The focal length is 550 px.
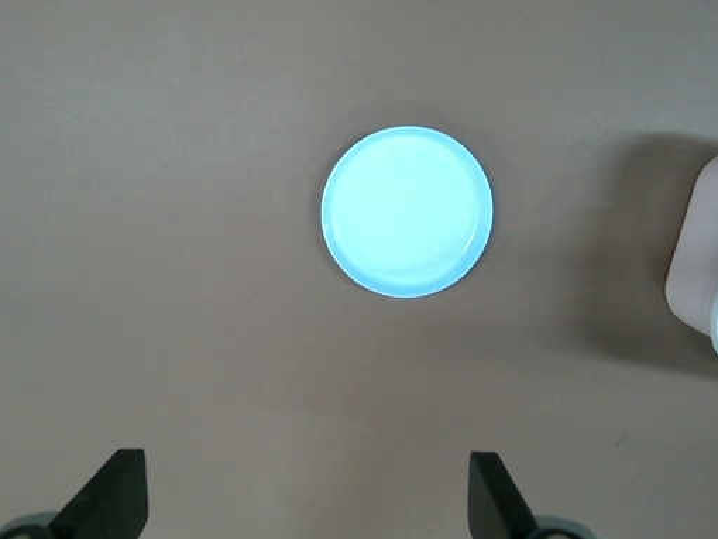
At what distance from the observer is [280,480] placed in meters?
0.67

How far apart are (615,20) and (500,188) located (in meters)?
0.21

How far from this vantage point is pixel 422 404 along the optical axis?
2.140 feet

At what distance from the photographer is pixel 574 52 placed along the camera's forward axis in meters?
0.58

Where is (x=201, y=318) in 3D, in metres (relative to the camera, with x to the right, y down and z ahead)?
(-0.186, 0.057, 0.638)

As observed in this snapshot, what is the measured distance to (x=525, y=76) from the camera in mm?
588

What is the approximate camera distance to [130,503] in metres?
0.14

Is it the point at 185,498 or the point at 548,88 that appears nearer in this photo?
the point at 548,88

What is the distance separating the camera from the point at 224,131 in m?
0.60

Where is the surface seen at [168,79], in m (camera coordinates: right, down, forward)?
(-0.209, -0.208, 0.592)

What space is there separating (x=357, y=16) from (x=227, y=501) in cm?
59.2

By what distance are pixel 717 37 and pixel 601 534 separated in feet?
1.91

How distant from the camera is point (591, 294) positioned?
627 millimetres

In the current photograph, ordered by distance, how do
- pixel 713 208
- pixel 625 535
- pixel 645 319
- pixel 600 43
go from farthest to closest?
pixel 625 535, pixel 645 319, pixel 600 43, pixel 713 208

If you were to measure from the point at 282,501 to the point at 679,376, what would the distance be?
0.50m

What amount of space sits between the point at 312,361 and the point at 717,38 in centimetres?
55.6

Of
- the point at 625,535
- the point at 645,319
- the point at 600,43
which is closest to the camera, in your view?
the point at 600,43

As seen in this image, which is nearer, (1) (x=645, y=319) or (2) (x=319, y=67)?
(2) (x=319, y=67)

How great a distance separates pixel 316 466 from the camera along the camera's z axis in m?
0.67

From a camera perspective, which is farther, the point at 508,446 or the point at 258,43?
the point at 508,446

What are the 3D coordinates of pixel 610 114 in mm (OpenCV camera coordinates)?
(269, -166, 593)

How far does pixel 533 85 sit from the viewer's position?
0.59 meters

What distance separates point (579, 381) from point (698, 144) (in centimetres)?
29.1
